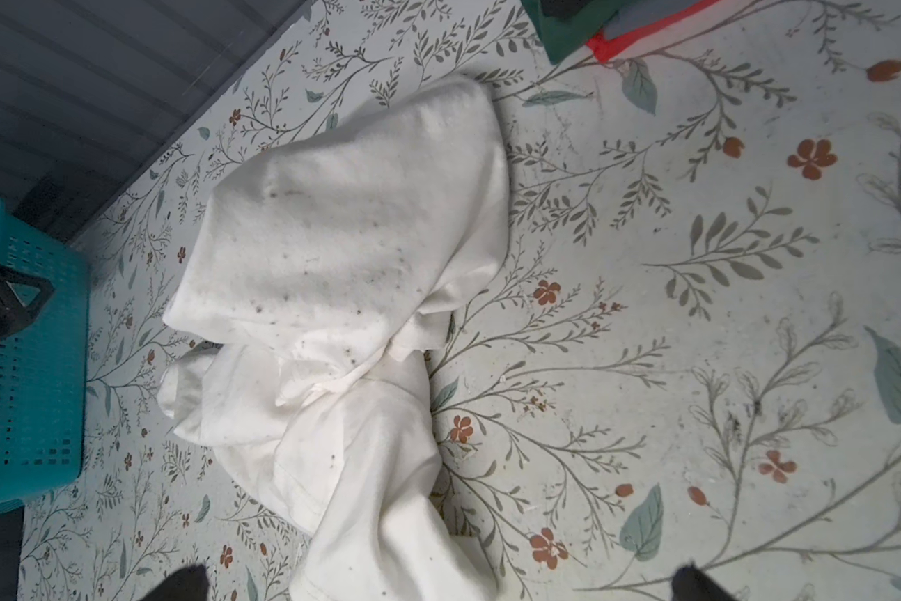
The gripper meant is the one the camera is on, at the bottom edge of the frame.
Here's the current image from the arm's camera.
Input: How much do the fingers need to go left or right to get in line with the fabric seen at (353, 266) (mm)?
Output: left by 44
